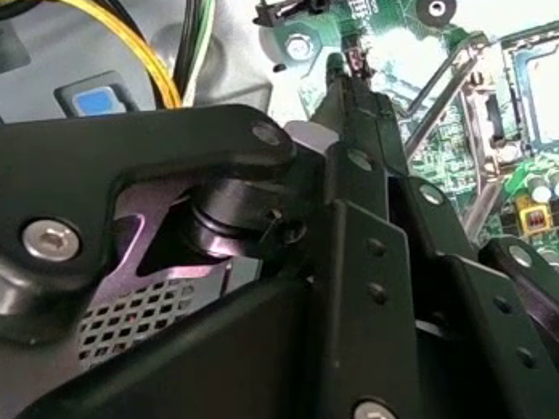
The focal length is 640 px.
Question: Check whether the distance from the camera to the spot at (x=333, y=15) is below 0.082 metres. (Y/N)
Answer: N.

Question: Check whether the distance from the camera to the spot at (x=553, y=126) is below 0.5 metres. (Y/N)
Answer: Y.

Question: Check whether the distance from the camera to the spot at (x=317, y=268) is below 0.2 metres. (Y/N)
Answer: Y.

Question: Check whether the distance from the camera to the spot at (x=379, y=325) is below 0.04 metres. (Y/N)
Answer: N.

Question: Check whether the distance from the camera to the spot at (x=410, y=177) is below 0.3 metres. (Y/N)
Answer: Y.

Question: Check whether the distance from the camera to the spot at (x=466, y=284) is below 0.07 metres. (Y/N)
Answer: N.

